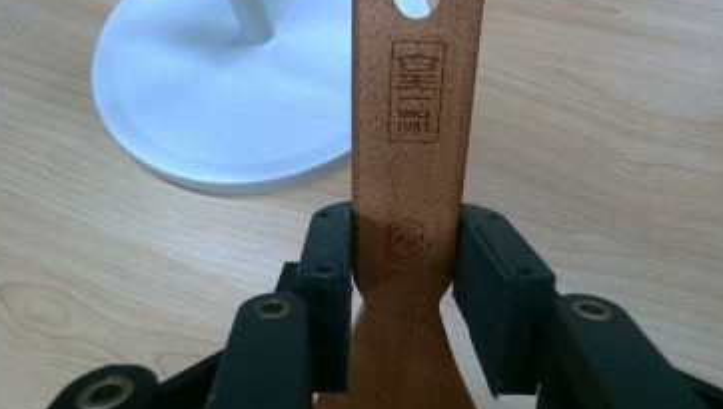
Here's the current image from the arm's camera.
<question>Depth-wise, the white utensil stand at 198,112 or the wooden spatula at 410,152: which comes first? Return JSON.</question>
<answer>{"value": "wooden spatula"}</answer>
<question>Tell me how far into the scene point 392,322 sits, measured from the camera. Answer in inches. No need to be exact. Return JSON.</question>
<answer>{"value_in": 4}</answer>
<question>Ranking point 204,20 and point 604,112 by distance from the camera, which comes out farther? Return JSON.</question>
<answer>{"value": "point 204,20"}</answer>
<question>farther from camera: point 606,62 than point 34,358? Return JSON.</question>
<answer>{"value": true}</answer>
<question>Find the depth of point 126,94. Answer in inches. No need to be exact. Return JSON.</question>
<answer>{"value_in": 10}</answer>
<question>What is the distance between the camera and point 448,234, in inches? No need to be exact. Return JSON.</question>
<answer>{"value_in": 4}</answer>
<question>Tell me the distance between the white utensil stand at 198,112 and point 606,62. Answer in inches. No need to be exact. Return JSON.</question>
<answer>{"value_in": 9}</answer>
